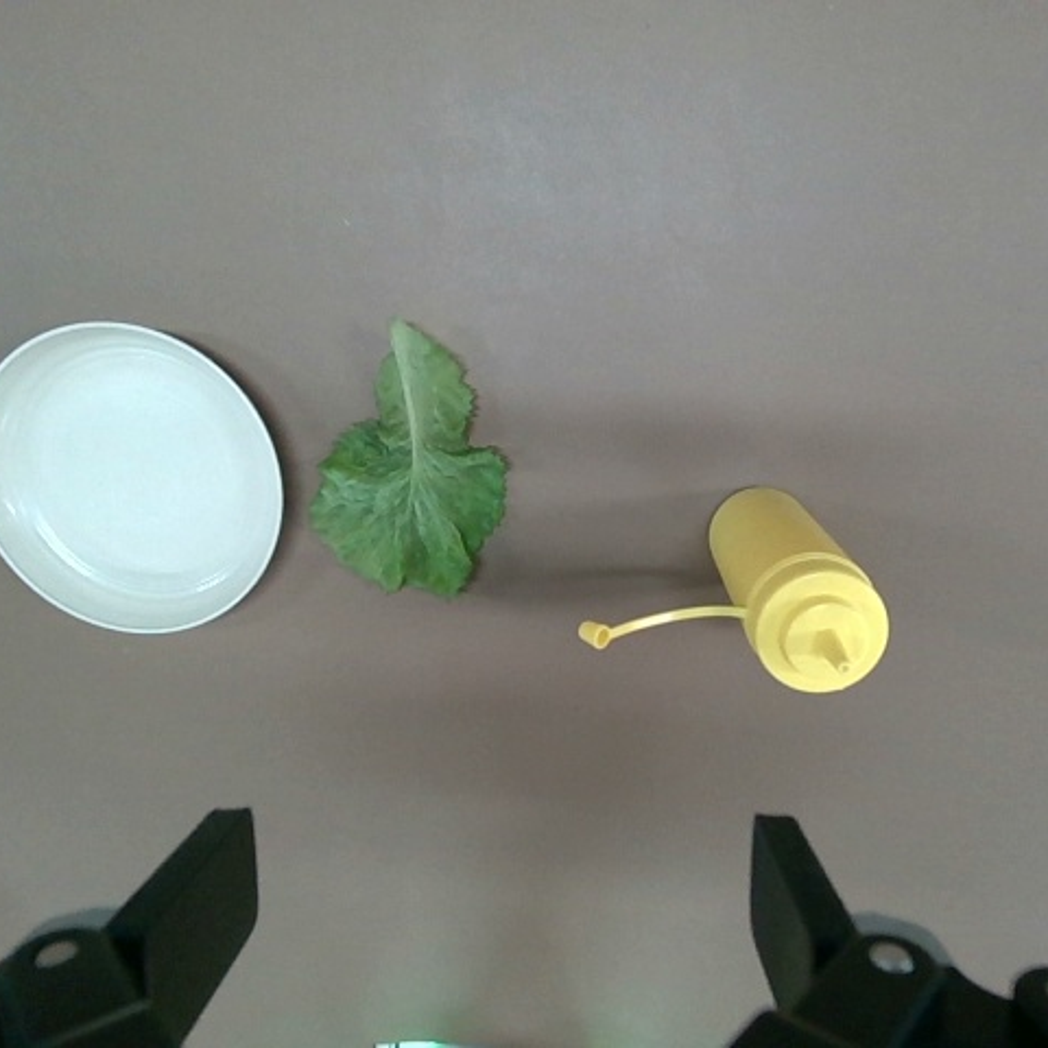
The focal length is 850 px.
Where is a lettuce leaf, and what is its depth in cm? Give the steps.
Position in the image: (413, 483)
Endpoints: (366, 578), (467, 382)
Apparent span = √((467 - 366)² + (578 - 382)²) = 220 px
Real span ≈ 14.2 cm
Distance from the camera = focal length × real span / apparent span = 850 × 14.2 / 220 = 54.9 cm
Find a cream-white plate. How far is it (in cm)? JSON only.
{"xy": [125, 477], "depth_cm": 54.3}
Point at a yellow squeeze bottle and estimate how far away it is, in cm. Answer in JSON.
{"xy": [804, 601], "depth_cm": 38.4}
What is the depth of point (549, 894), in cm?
62.7
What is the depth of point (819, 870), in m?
0.126
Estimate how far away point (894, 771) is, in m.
0.590
